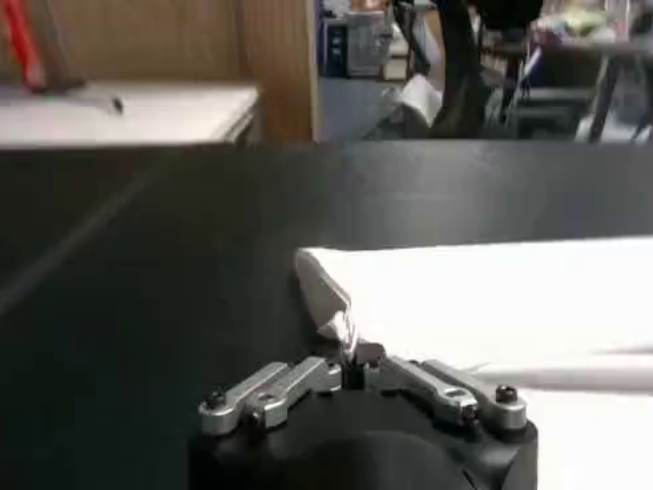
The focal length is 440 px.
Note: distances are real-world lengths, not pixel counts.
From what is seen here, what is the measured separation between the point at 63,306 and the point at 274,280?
0.136 metres

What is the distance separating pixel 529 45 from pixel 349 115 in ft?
7.166

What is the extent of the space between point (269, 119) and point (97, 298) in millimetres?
1001

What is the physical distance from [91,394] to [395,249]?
0.213 meters

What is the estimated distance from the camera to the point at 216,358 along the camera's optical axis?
23.6cm

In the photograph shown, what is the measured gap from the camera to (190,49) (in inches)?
49.86

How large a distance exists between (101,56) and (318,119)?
2.309ft

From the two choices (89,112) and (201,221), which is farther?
(89,112)

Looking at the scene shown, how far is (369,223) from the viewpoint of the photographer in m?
0.363

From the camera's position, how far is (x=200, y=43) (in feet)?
4.140

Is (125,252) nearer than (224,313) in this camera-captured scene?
No

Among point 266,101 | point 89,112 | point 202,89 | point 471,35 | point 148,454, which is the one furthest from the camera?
point 471,35

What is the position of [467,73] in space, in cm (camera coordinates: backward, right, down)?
(-152.4, 49.0, -59.5)

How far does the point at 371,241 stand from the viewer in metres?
0.336

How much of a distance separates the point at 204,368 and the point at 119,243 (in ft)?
0.567

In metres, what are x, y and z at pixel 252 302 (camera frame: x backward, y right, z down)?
(-0.277, -0.047, 0.036)

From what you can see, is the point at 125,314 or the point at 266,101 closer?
the point at 125,314

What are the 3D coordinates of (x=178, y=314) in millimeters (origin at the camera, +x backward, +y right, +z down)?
(-269, -91, 43)

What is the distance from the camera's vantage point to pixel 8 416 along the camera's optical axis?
0.208 meters

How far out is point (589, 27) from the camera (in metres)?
1.884

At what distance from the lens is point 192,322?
0.262 metres

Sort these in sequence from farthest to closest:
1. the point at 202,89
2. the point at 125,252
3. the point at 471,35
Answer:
the point at 471,35, the point at 202,89, the point at 125,252

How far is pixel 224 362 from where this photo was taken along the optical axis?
0.233 meters
